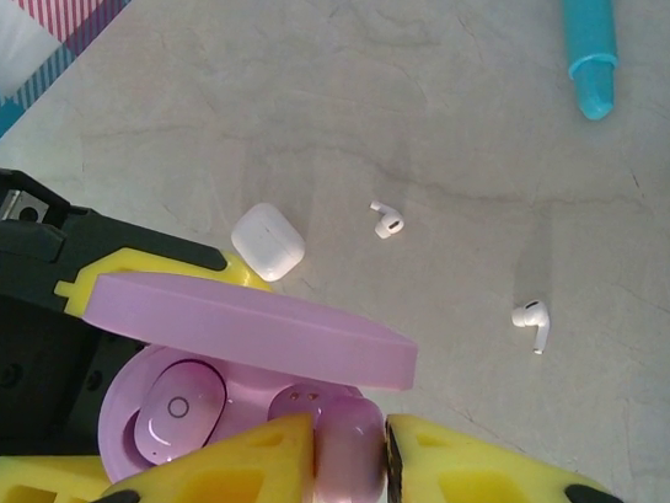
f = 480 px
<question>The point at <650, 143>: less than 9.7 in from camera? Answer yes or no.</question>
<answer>No</answer>
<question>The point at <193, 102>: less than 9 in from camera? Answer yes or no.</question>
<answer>No</answer>
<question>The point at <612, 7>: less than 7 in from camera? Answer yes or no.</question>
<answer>No</answer>
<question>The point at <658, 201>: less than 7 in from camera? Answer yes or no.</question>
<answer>No</answer>
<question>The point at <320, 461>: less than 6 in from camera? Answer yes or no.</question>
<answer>Yes</answer>
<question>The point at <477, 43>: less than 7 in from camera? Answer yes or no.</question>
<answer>No</answer>
